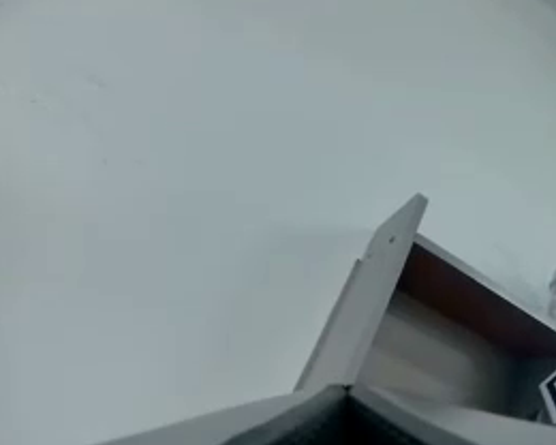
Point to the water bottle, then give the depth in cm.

I'd need a view that shows the water bottle, and this one doesn't.

Given pixel (379, 1) and pixel (499, 300), return the one farther from the camera.

Pixel (379, 1), by depth.

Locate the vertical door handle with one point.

I can't see the vertical door handle here.

